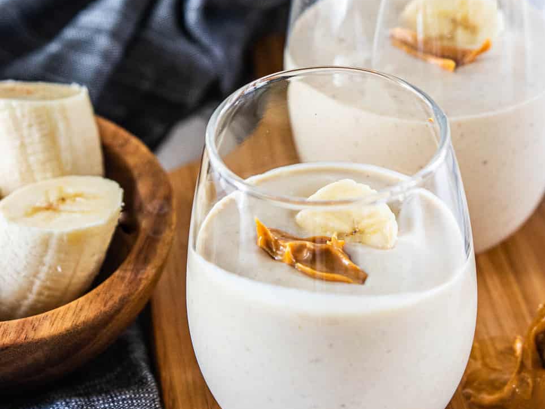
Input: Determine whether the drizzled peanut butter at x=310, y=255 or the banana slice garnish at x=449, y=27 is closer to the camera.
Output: drizzled peanut butter
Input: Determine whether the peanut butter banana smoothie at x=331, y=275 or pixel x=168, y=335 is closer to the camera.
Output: peanut butter banana smoothie at x=331, y=275
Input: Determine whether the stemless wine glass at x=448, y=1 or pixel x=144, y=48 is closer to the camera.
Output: stemless wine glass at x=448, y=1
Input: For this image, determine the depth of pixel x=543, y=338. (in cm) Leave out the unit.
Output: 49.4
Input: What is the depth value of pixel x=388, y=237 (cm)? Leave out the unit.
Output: 43.8
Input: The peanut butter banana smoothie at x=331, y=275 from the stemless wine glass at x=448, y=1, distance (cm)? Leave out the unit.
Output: 13.8
